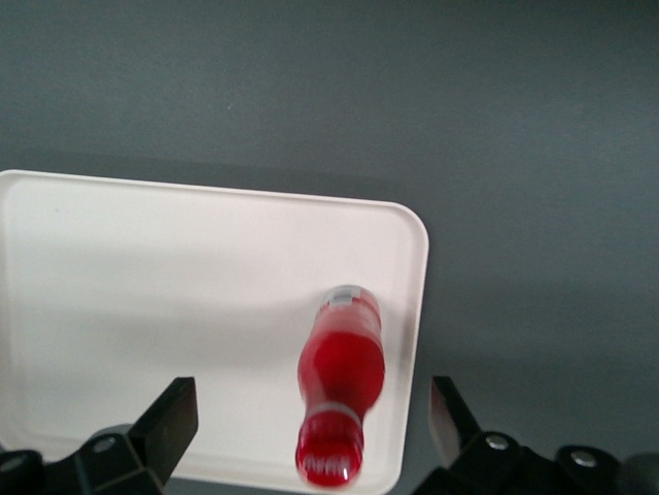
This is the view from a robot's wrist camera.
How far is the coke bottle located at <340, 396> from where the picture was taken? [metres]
Approx. 0.197 metres

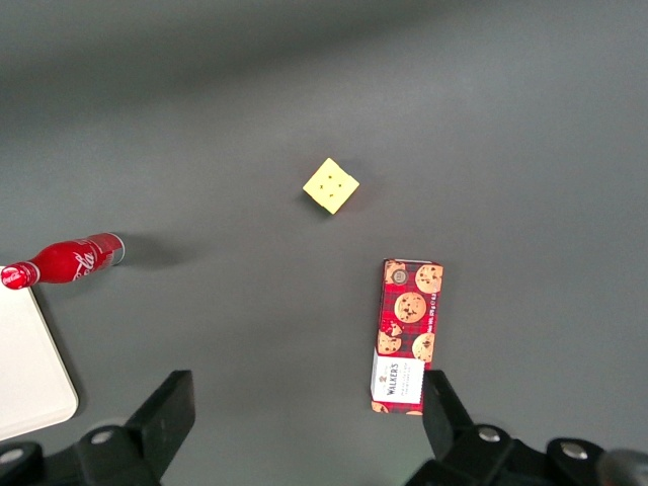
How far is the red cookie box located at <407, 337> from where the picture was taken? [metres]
Approx. 0.596 metres

